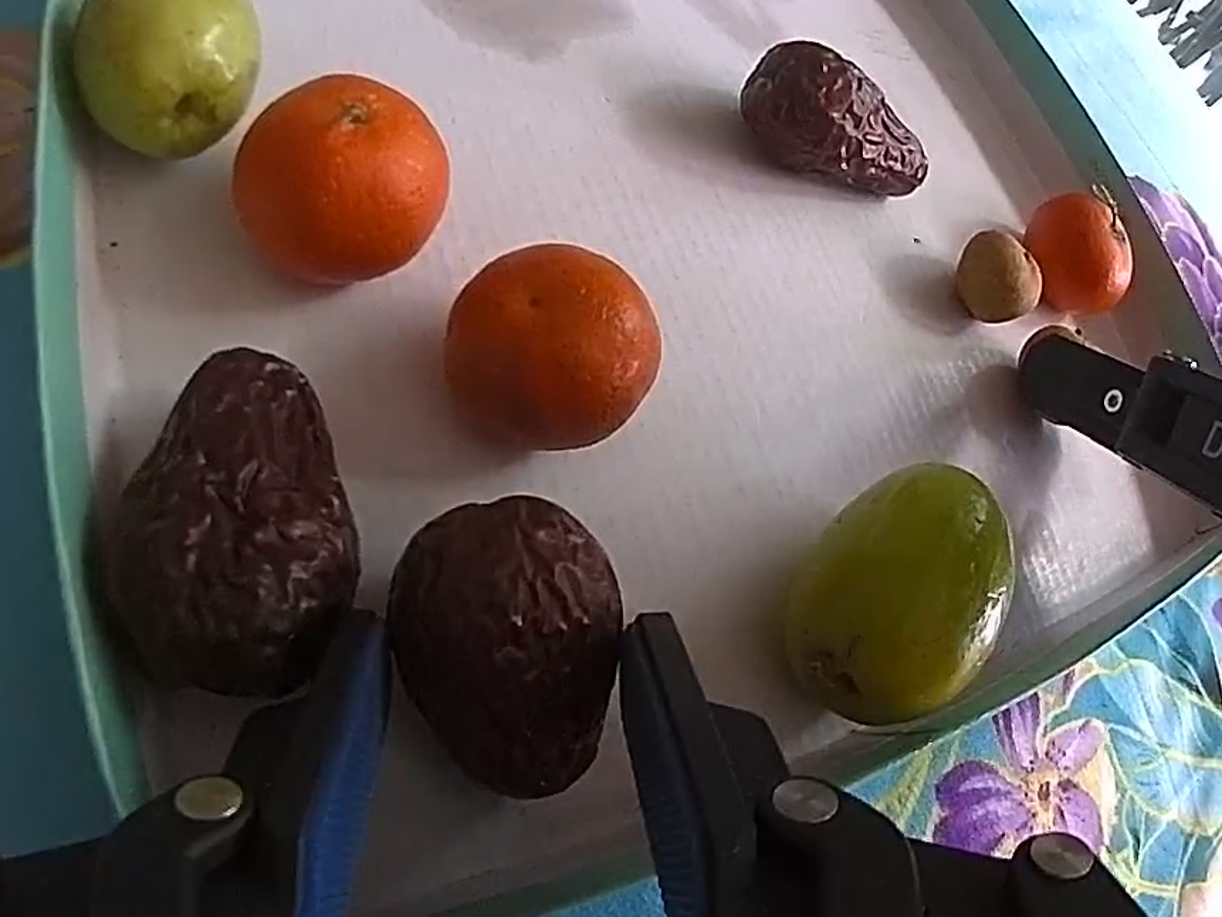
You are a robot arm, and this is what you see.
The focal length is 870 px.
gripper aperture needed for the orange near (339, 172)? Roughly is fine.
roughly 4 centimetres

The green fruit near (900, 595) to the orange near (339, 172), how far? Roughly is fine.
roughly 12 centimetres

